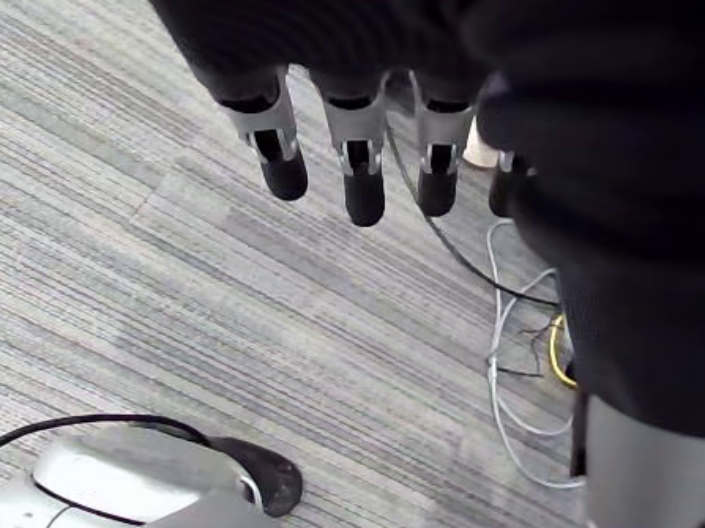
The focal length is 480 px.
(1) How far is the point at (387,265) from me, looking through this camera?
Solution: around 65 cm
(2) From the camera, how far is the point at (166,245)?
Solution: around 60 cm
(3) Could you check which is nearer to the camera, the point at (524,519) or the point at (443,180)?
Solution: the point at (443,180)
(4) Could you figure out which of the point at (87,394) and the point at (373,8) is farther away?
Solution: the point at (87,394)
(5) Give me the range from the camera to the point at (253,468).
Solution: around 51 cm
